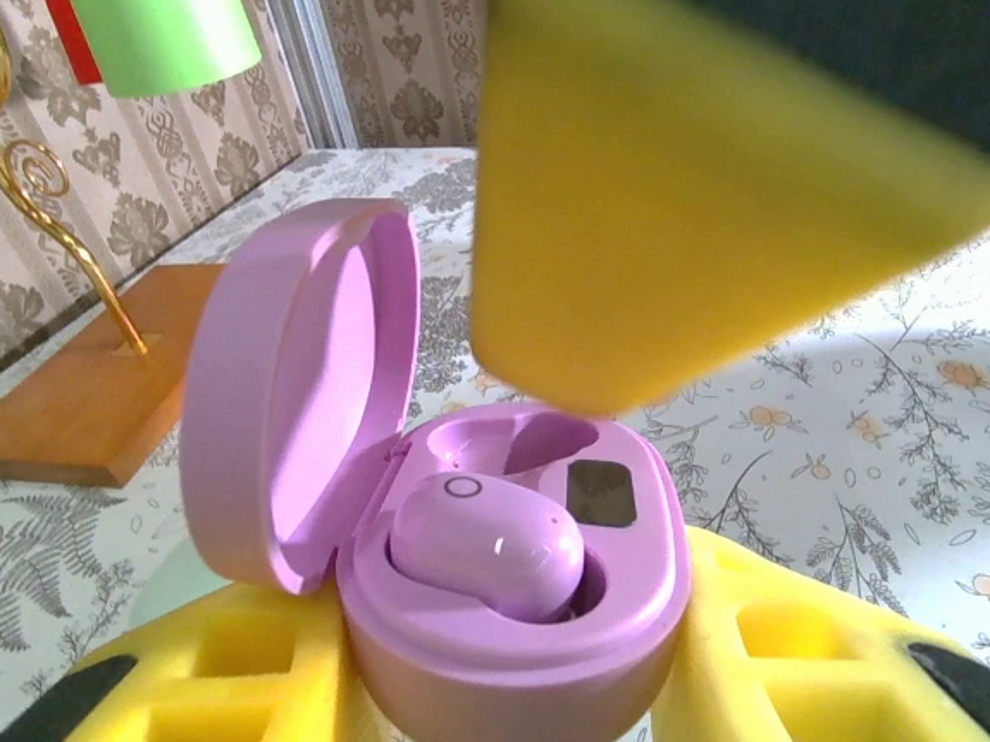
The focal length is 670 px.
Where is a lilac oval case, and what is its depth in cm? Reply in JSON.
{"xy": [295, 381], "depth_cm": 7.9}
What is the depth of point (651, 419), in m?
0.350
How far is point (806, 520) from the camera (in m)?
0.287
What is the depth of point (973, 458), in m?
0.301
